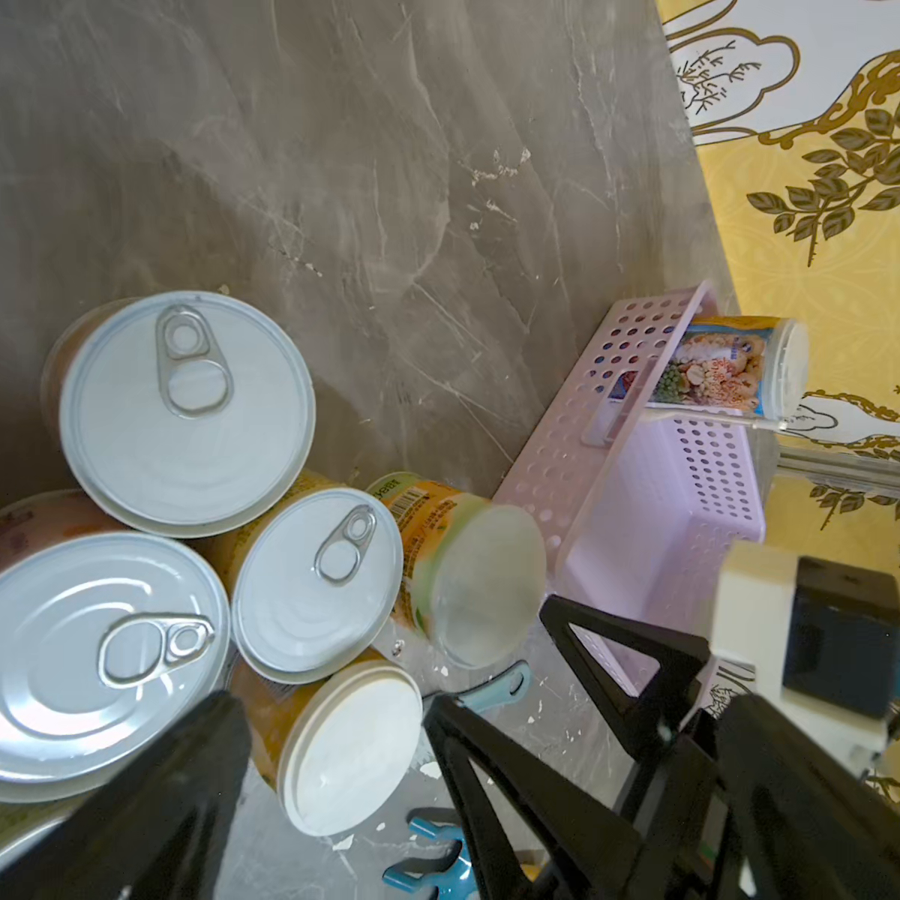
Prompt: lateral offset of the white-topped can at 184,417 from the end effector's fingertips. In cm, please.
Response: 9.3cm left.

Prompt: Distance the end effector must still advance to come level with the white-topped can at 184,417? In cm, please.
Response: 8.3cm.

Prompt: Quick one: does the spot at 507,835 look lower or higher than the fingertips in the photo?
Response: Lower.

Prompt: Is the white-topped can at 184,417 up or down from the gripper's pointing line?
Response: Up.

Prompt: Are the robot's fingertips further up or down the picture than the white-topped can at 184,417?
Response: Down.

